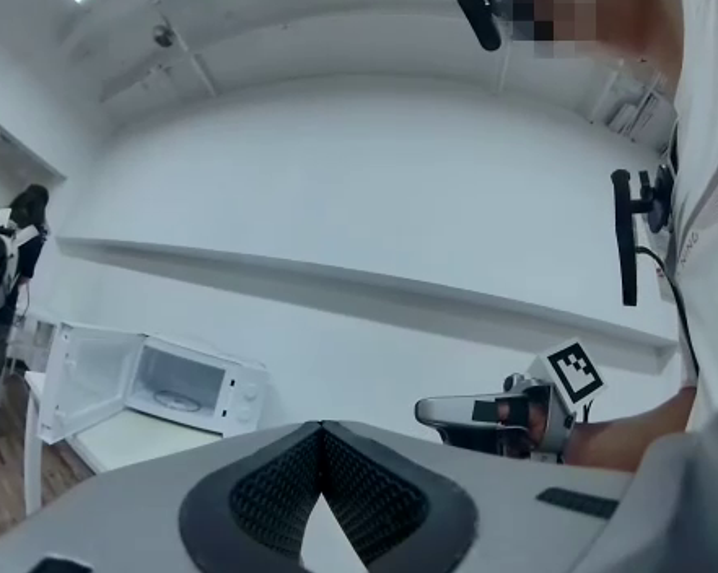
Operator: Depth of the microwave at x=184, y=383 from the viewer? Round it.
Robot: ~80 cm
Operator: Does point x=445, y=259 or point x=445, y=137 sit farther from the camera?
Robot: Point x=445, y=137
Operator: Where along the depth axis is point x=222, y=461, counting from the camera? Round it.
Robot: ~6 cm
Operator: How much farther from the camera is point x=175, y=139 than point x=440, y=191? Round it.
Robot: ~47 cm
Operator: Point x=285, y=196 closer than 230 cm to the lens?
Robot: Yes
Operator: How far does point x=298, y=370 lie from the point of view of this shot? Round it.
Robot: ~100 cm
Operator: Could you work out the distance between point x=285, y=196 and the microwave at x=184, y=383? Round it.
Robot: ~98 cm
